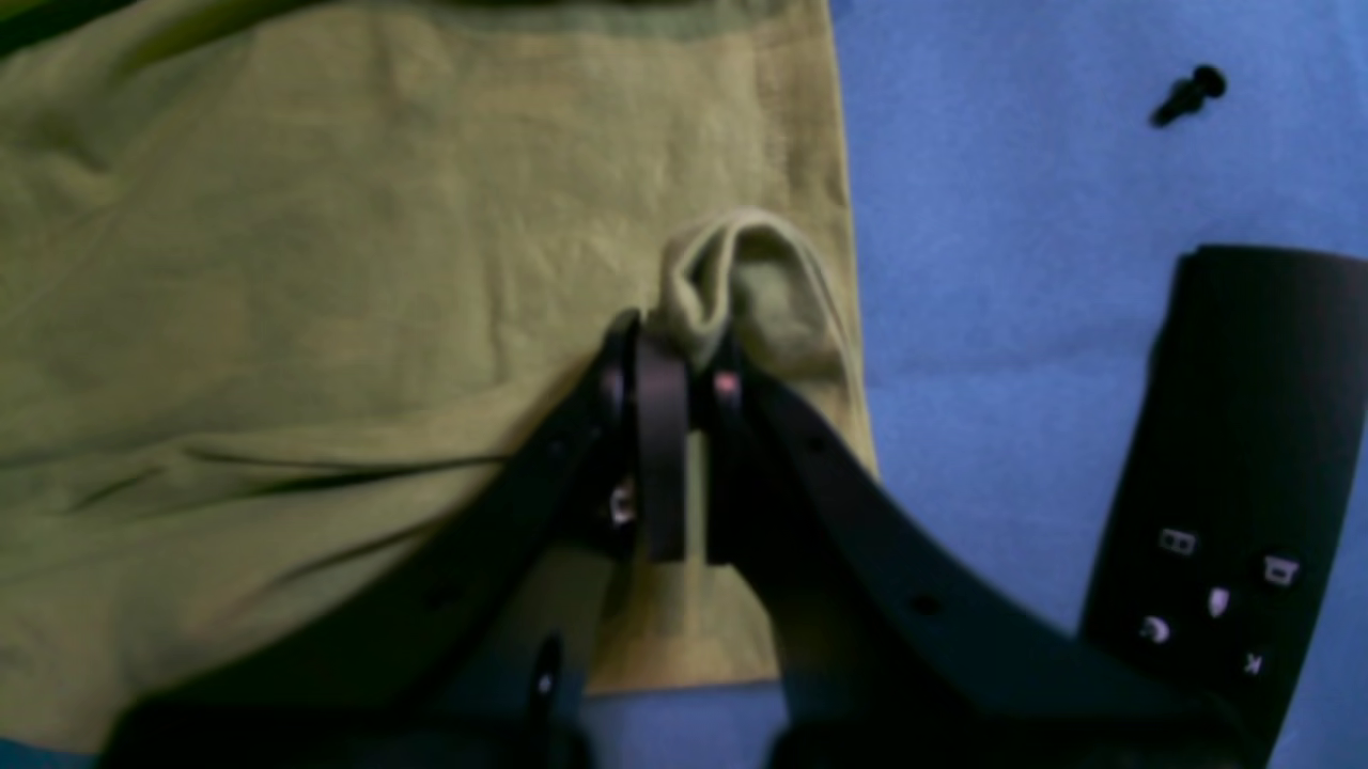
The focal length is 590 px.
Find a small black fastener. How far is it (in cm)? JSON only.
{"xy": [1187, 94], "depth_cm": 14.3}
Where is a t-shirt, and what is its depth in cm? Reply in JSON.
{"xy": [321, 266], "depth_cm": 14.2}
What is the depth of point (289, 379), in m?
0.142
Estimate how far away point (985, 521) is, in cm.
14.2
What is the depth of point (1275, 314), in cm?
13.0
